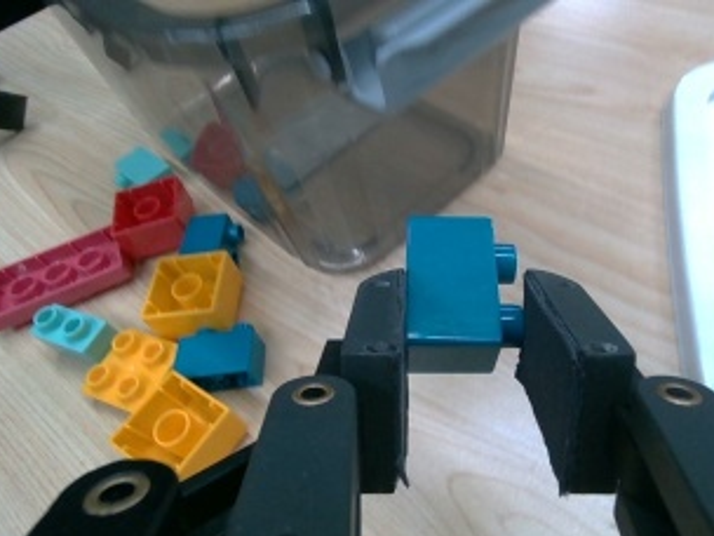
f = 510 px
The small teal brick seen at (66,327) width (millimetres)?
17

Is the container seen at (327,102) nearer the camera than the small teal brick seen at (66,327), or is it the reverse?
container

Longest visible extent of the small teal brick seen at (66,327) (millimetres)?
34

